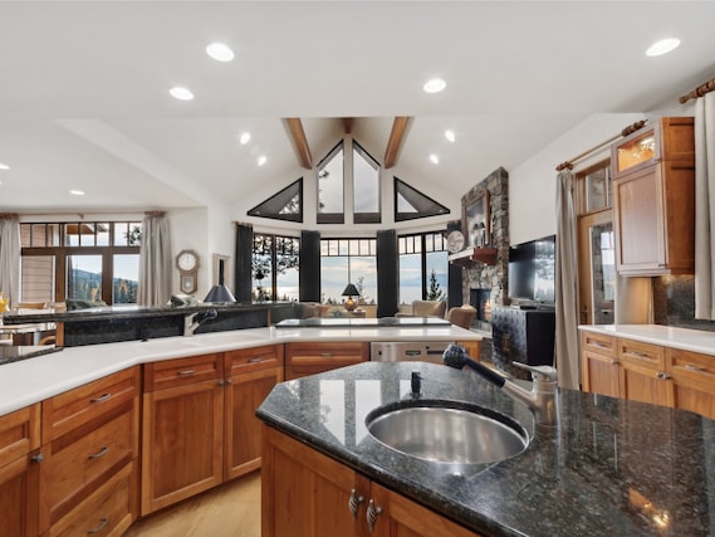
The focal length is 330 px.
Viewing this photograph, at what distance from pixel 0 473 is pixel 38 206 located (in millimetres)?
6905

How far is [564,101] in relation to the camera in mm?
2513

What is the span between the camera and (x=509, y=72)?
7.11 feet

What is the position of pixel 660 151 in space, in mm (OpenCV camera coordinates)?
(1963, -759, 2208)

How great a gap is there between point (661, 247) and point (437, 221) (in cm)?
537

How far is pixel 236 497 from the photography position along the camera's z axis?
6.32 feet

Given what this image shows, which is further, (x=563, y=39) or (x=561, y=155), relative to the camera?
(x=561, y=155)

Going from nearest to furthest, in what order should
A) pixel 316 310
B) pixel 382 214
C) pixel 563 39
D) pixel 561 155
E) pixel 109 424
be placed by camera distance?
pixel 109 424
pixel 563 39
pixel 561 155
pixel 316 310
pixel 382 214

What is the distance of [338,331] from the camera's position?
2561 mm

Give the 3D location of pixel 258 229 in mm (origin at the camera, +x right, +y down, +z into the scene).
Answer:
(-2259, -879, 7434)

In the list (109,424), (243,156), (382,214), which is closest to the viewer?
(109,424)

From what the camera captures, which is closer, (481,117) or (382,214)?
(481,117)

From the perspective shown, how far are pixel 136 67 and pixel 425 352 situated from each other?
2658 millimetres

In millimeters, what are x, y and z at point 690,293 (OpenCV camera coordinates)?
(2335, 177, 2393)

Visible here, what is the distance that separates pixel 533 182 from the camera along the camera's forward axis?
4.50m

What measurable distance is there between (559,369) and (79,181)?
6.37 metres

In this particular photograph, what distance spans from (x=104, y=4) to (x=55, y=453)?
199 centimetres

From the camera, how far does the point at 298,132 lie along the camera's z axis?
6063mm

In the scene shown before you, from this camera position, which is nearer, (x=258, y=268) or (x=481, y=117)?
(x=481, y=117)

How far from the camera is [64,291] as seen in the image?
626 centimetres

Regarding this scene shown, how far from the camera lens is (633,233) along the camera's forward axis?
2461 millimetres

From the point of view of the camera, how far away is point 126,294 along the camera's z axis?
20.6 ft

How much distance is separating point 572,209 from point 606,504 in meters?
3.58
